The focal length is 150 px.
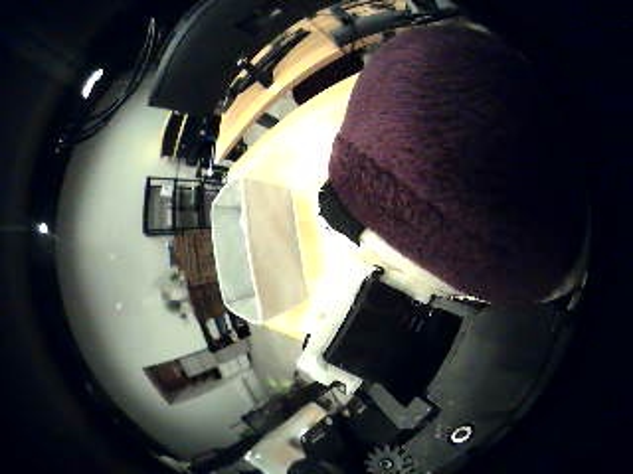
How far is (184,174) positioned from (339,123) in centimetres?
298.0

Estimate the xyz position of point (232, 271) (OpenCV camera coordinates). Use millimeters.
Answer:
(-269, 126, 445)

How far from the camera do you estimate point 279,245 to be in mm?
347

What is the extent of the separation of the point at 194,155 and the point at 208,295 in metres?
2.28

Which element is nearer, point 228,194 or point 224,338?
point 228,194

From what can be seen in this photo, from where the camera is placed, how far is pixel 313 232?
38.7cm

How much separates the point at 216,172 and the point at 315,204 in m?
2.57

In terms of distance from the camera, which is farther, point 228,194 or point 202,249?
point 202,249

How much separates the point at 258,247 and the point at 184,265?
85.06 inches

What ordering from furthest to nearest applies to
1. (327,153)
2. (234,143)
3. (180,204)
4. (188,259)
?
(180,204)
(188,259)
(234,143)
(327,153)

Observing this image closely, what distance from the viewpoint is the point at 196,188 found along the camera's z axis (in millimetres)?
2082

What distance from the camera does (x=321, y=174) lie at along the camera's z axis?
364mm

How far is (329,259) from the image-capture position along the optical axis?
362 millimetres

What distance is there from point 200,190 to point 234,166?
7.170 feet

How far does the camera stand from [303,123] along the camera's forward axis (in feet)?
1.27

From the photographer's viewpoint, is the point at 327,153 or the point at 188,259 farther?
the point at 188,259

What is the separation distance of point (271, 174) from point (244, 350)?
3256mm

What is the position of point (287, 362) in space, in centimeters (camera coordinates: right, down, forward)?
(-38.0, 186.4, 169.2)

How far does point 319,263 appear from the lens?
38.0 cm

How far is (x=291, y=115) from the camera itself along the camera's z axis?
41.5 cm

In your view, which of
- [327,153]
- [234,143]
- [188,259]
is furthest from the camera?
[188,259]

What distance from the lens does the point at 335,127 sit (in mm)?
328

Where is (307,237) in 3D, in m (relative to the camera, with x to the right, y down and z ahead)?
(-0.018, 0.013, 0.399)
